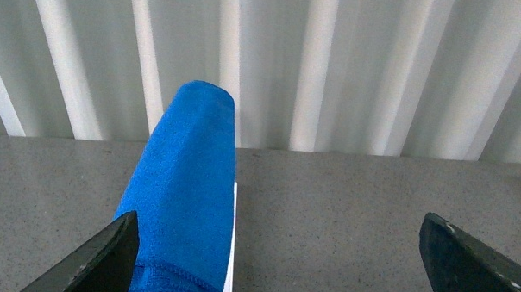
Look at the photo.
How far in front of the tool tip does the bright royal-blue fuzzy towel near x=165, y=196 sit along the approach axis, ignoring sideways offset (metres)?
approx. 0.147 metres

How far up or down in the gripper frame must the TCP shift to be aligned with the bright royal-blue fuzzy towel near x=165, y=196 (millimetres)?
100 millimetres down

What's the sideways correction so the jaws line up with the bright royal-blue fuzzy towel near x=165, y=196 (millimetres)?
73 millimetres left

